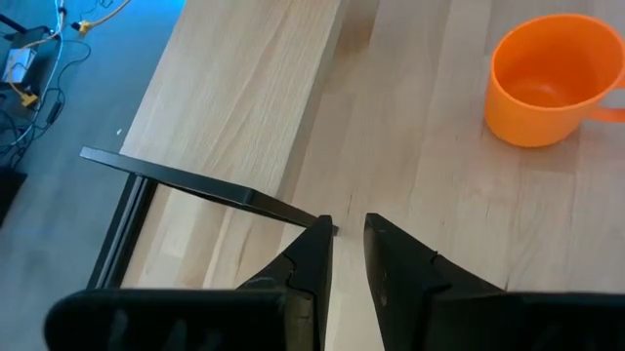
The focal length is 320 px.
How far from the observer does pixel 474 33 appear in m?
0.365

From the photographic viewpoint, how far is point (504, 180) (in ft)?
1.010

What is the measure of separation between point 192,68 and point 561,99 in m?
0.361

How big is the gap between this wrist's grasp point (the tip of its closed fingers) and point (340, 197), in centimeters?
25.9

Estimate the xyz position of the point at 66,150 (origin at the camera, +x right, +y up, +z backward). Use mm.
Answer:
(-1704, 192, -2145)

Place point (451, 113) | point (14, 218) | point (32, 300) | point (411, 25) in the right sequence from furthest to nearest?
point (14, 218) > point (32, 300) > point (411, 25) > point (451, 113)

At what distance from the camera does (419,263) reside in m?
0.070

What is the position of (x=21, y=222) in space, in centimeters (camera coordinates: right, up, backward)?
(-197.5, -29.8, -210.7)

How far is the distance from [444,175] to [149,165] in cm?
27.8

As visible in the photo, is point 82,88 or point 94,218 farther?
point 82,88

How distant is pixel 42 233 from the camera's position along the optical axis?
6.530 feet

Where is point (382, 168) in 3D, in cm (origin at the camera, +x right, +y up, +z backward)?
(7.6, 1.2, -36.0)

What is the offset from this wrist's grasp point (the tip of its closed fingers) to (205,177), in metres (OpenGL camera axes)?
(-0.085, 0.019, -0.107)

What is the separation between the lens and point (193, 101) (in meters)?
0.297

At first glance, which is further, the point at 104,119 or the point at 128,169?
the point at 104,119

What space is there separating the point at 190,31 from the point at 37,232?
2411 millimetres

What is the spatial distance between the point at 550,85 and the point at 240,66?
0.980ft

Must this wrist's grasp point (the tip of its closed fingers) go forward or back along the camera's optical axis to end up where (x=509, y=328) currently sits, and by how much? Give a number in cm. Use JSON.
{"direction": "back", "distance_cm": 7.4}

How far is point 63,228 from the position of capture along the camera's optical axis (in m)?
1.927

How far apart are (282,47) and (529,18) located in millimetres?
282

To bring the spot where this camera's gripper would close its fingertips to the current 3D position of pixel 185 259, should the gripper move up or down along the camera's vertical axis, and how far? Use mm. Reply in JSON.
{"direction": "down", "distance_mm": 91}

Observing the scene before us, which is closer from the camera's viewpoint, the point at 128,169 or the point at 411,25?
the point at 128,169

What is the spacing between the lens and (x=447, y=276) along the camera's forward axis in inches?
2.56

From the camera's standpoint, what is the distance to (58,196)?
2.043 meters

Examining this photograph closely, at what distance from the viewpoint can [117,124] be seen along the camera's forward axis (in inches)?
79.09

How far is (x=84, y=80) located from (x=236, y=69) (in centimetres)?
266.7

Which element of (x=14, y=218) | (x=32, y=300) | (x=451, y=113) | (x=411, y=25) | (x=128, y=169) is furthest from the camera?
(x=14, y=218)
